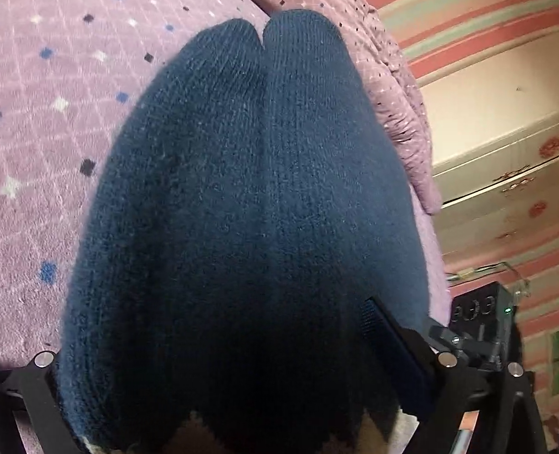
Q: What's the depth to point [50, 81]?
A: approx. 3.5 in
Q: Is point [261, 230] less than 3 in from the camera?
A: no
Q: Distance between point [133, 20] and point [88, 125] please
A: approx. 4.2 in
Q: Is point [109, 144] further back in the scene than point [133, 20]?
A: no
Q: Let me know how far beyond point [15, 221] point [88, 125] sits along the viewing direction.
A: approx. 1.4 in
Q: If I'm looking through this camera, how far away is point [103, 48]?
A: approx. 4.6 in
